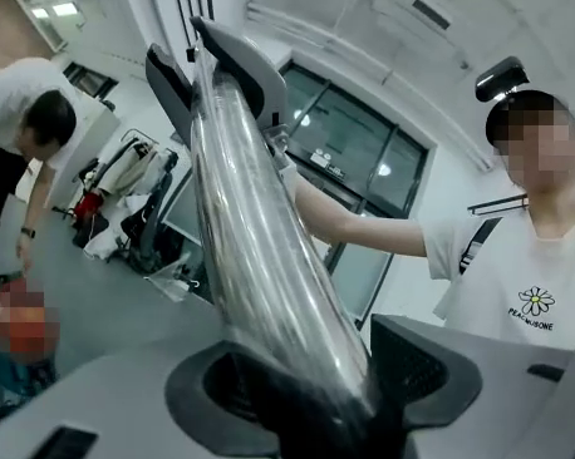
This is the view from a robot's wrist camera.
How far from the camera would you say the point at (391, 153) is? Roughly is fine. Say it as you would aloud. Three hundred twenty-seven centimetres.
What distance separates the point at (418, 100) from the camera? Roughly is fine. Say it as you would aloud. Two hundred sixty-three centimetres.
What's the z-distance of the point at (372, 74) from the camera? Roughly is fine. Say it as you would aloud. Two hundred seventy-two centimetres.
Could you estimate how far the point at (463, 184) is from the camera? Roughly is fine. Say it as you would aloud. Two hundred ninety-one centimetres.
How far from the camera would you say the point at (453, 122) is? Roughly is fine. Say it as you would aloud. Two hundred fifty-seven centimetres.
How far does the point at (487, 178) lie from the point of view of this shot? Roughly is fine. Say it as you would aloud. Two hundred sixty-seven centimetres.
